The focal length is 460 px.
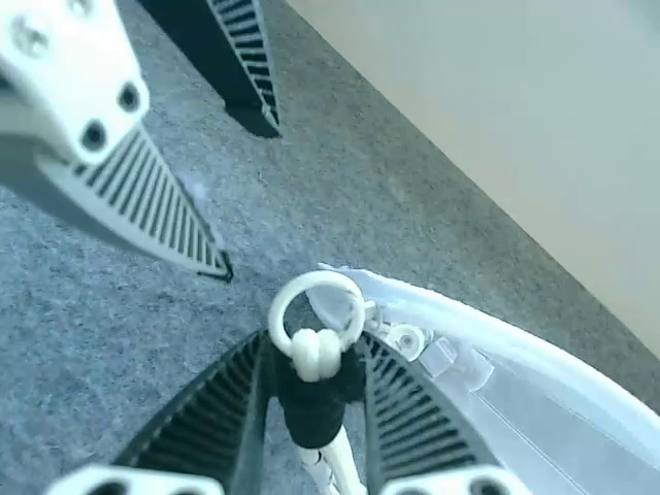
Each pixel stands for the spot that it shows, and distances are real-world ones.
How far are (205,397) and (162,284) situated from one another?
0.193 meters

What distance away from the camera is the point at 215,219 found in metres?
0.316

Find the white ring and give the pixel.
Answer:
[315,312]

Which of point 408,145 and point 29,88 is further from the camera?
point 408,145

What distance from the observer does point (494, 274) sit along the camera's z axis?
17.28 inches

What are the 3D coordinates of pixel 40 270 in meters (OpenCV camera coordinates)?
(-0.156, 0.012, 0.242)

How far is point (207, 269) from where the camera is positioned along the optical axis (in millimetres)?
128

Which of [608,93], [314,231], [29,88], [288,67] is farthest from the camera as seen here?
[288,67]

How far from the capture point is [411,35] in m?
0.494

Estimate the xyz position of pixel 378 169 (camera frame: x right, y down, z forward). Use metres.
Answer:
(0.035, -0.076, 0.446)

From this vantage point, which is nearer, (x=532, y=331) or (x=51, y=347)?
(x=51, y=347)

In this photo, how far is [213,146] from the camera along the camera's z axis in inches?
13.99

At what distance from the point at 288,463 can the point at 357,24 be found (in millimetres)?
463

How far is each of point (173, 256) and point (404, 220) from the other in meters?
0.321

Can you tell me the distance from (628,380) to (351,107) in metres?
0.385

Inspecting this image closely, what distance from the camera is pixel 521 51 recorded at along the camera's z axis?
440 millimetres

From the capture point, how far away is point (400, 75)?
52.2 centimetres

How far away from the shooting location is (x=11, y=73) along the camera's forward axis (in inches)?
2.37
